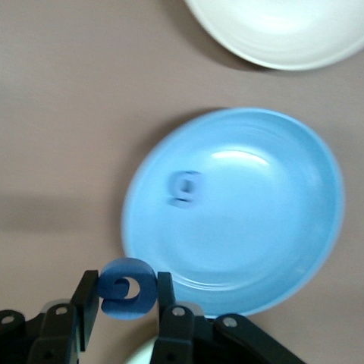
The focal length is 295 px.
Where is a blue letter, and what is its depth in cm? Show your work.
Location: (126, 288)
Edge pixels: (127, 258), (127, 319)
Span in the image = 319 − 258 = 61 px
Physical span ≈ 3.1 cm
Depth = focal length × physical span / span in the image = 295 × 3.1 / 61 = 15.0 cm
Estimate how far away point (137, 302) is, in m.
0.146
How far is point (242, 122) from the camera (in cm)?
23.9
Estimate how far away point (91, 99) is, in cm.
23.8
